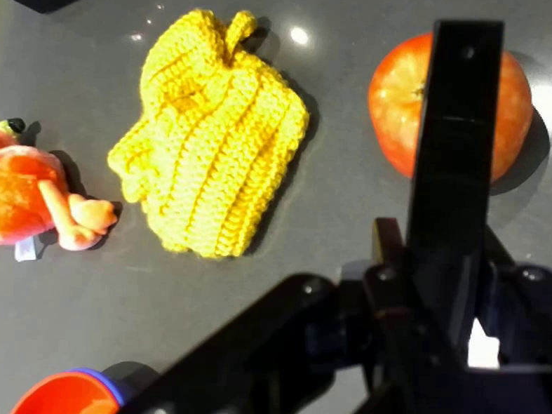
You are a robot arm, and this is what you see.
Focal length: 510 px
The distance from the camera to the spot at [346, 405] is 13 inches.
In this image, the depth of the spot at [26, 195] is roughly 20 inches.
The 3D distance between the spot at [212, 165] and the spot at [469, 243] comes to 10 inches.
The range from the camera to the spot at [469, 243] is 5 inches.
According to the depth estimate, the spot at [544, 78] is 12 inches from the camera.
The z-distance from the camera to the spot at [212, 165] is 15 inches.
